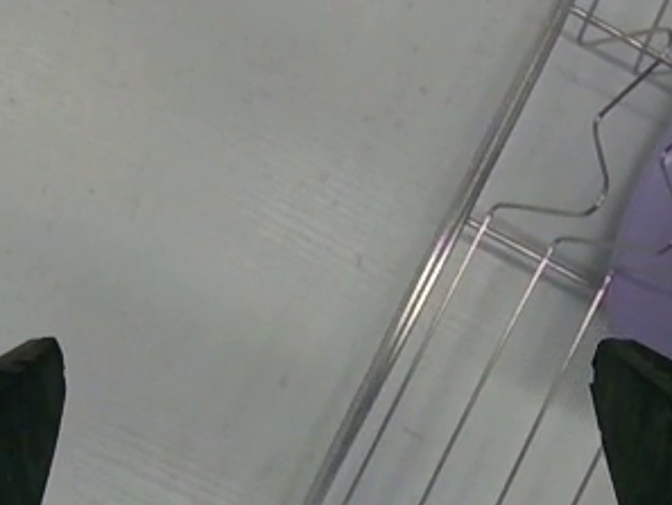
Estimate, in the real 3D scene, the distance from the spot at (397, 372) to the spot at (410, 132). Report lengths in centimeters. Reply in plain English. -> The spot at (410, 132) lies at a distance from the spot at (397, 372) of about 11.0 cm.
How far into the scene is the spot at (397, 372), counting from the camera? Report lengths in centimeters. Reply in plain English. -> The spot at (397, 372) has a depth from the camera of 40.4 cm.
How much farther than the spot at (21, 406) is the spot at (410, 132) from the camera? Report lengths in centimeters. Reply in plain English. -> Taking the spot at (21, 406) as the reference, the spot at (410, 132) is farther away by 28.0 cm.
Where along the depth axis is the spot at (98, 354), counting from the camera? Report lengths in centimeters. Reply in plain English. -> From the lens, the spot at (98, 354) is about 39.5 cm away.
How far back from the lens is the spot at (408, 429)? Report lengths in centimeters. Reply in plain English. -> From where the picture was taken, the spot at (408, 429) is about 40.3 cm away.
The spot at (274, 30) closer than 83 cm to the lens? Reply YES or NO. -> YES
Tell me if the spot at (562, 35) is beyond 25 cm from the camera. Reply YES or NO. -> YES
